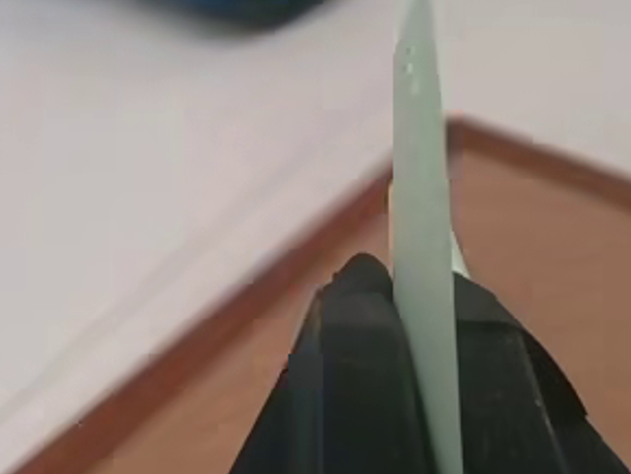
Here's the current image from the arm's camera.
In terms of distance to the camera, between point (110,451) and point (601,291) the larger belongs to point (601,291).
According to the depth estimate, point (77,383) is 28.5 cm from the camera.
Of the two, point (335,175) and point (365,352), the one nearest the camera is point (365,352).
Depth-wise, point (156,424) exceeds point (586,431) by 19.3 cm.
